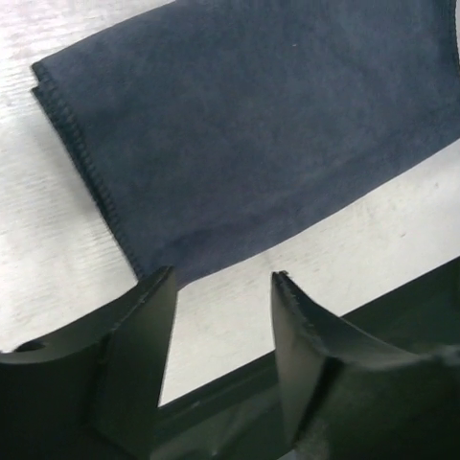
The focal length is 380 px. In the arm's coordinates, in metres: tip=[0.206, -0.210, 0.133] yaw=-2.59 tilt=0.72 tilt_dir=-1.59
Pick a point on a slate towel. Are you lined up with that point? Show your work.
Slate towel: at (220, 124)
Where the gripper would land if lowered straight down: (158, 215)
Gap right in the picture ≈ 0.043 m
Gap up in the picture ≈ 0.057 m
Picture right, in the arm's axes = (cos(yaw), sin(yaw)) = (cos(-2.59), sin(-2.59)) = (-0.852, -0.524)
Picture up, in the arm's axes = (-sin(yaw), cos(yaw)) = (0.524, -0.852)
Move = gap right * picture right + gap up * picture up = 0.043 * (-0.852, -0.524) + 0.057 * (0.524, -0.852) = (-0.007, -0.071) m
Goal = tip + move = (0.206, -0.210) + (-0.007, -0.071) = (0.199, -0.281) m
Length of the move = sqrt((-0.007)^2 + (-0.071)^2) = 0.071 m
Lined up (within 0.02 m)? 0.071 >= 0.02, so no
